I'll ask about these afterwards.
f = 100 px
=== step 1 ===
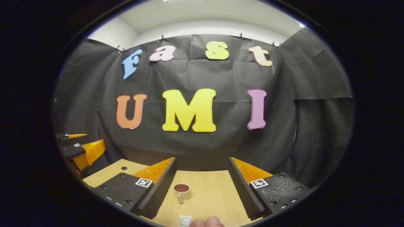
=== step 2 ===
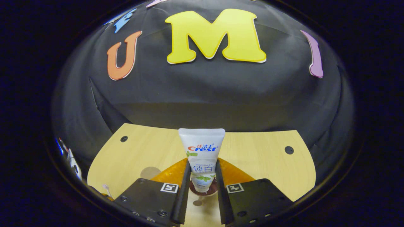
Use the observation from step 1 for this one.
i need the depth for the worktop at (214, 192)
40.8cm
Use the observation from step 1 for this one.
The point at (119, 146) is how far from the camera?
69.5cm
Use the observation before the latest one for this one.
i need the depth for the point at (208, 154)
64.3cm
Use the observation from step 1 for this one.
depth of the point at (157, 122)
66.9cm
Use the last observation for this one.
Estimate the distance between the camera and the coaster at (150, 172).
29.4cm
